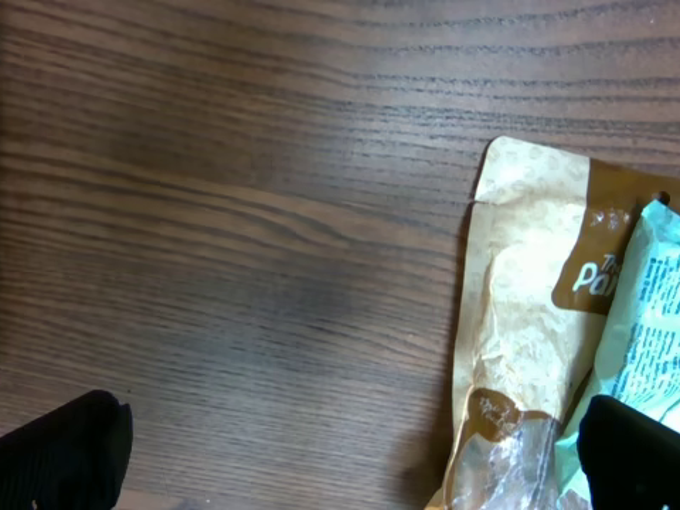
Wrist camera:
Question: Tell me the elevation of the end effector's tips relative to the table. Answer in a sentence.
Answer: I'd estimate 4.2 inches.

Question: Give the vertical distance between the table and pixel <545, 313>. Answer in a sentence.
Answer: It's 0.7 inches up.

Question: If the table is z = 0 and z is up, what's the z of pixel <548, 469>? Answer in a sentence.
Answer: It's 1.2 inches up.

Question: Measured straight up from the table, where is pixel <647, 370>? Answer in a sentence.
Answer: Its height is 1.5 inches.

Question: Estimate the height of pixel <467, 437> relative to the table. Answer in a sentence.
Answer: It's 1.0 inches up.

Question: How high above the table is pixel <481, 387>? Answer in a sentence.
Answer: It's 0.8 inches up.

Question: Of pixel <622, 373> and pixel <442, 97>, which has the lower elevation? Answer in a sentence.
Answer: Pixel <442, 97> is lower.

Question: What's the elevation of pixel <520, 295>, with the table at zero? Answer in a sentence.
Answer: Its height is 0.6 inches.

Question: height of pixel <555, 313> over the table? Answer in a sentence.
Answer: It's 0.6 inches up.

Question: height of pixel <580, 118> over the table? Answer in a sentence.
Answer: It's 0.0 inches up.

